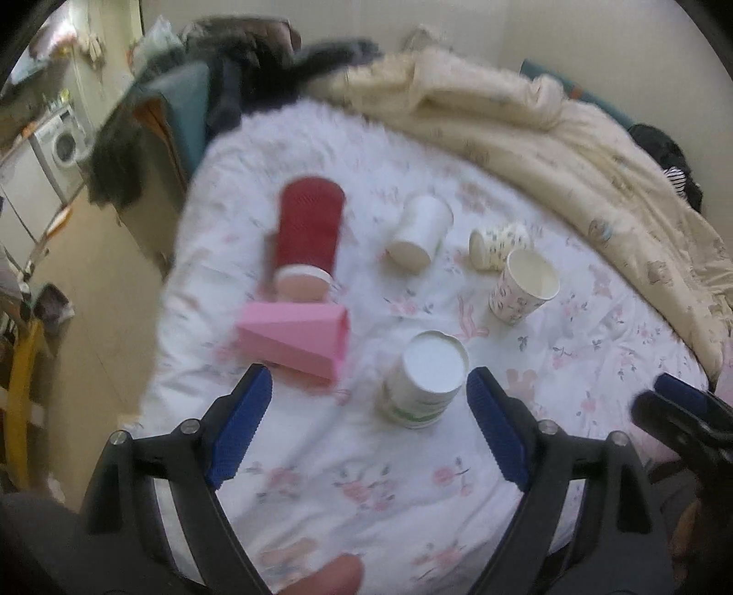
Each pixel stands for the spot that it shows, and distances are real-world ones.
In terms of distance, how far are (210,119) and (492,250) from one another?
0.644 metres

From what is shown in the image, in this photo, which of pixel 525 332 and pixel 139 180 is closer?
pixel 525 332

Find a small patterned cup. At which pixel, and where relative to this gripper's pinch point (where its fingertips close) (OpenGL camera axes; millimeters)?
(497, 245), offset (161, 95, -191)

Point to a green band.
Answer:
(423, 419)

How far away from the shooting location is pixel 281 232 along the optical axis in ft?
0.960

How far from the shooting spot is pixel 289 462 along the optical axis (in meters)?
0.201

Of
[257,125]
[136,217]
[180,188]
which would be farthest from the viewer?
[136,217]

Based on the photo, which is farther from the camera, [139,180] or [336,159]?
[139,180]

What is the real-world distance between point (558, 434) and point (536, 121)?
70.9cm

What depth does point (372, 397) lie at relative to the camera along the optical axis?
0.838ft

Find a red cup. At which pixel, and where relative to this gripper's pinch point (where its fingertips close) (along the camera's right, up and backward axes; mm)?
(309, 238), offset (-61, 92, -157)

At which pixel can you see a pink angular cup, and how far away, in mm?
(298, 343), 224 mm

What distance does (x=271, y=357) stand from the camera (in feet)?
0.783

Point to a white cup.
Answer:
(419,236)

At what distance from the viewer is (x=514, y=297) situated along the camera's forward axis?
27.3cm

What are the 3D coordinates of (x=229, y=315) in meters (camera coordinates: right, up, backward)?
(-0.143, -0.022, -0.264)

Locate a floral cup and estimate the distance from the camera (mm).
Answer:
(525, 286), 274 mm

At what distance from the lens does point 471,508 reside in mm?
182

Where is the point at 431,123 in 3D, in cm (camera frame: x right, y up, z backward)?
(13.3, 36.1, -50.9)

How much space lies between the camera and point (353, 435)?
0.230m

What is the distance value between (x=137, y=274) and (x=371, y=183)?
107.0 centimetres

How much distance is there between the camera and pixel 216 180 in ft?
1.341

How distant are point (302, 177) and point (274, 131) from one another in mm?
335
